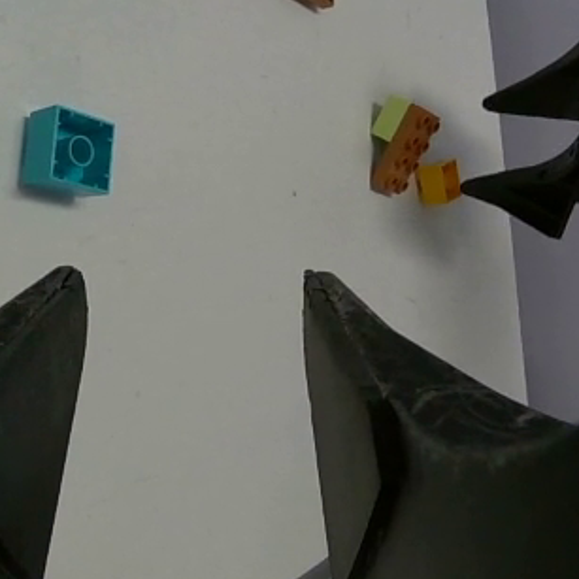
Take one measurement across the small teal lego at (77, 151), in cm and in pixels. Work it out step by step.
True size ≈ 3.8 cm
Endpoints: (23, 147), (111, 155)
Size in the image = √((111 - 23)² + (155 - 147)²) = 88 px
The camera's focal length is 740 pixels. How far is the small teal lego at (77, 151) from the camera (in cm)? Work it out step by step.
Distance from the camera = focal length · true size / size in the image = 740 · 3.8 / 88 = 32.0 cm
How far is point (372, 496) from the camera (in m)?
0.079
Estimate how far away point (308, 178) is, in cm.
47.6
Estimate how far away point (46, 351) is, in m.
0.117
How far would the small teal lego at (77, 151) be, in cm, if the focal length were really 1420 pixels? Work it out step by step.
Distance from the camera = focal length · true size / size in the image = 1420 · 3.8 / 88 = 61.3 cm
